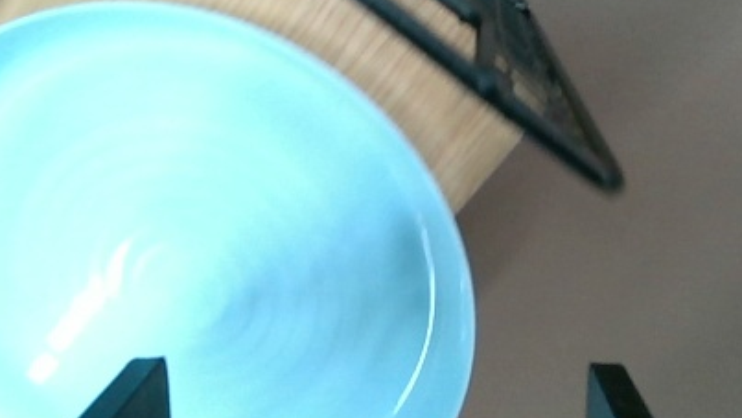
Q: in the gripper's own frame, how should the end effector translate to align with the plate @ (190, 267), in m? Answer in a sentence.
To face the plate @ (190, 267) head-on, the hand should translate 0.062 m to the left and 0.010 m up.
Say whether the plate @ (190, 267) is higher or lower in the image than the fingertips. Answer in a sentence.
In the image, the plate @ (190, 267) appears higher than the fingertips.
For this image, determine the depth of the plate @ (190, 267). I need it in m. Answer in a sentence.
The plate @ (190, 267) appears at a camera distance of 0.215 m.
